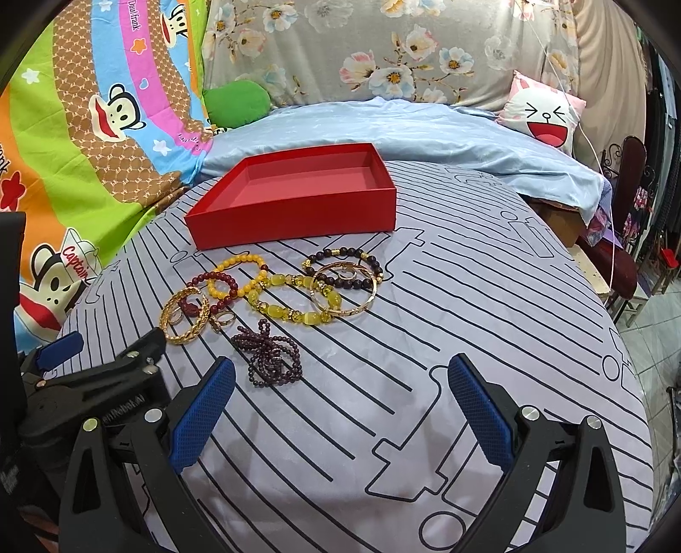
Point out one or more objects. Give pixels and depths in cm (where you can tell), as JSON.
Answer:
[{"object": "dark red bead bracelet", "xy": [215, 286]}, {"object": "red box", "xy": [294, 200], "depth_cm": 25.1}, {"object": "grey line-printed tabletop", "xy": [490, 306], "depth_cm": 19.6}, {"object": "dark brown bead bracelet", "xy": [344, 283]}]

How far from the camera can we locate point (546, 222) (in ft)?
1.772

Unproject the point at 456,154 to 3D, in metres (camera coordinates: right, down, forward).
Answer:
(0.264, -0.303, 0.512)

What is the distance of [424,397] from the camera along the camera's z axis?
150 millimetres

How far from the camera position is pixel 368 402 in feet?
0.500

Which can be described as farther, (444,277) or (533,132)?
(533,132)

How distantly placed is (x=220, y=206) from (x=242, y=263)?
14.9 cm

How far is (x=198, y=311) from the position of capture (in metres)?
0.218

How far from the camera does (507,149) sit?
0.492 m

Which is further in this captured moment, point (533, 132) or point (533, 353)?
point (533, 132)

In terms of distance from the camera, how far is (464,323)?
18.7cm

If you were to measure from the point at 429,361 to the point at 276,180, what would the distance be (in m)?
0.402

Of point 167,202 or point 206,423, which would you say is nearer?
point 206,423

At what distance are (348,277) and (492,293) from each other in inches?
5.17

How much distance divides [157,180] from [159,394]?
0.606 meters

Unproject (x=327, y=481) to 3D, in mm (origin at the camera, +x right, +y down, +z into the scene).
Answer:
(-8, 107, 116)

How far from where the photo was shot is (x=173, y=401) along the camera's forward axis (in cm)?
7.2

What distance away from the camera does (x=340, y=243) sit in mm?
276
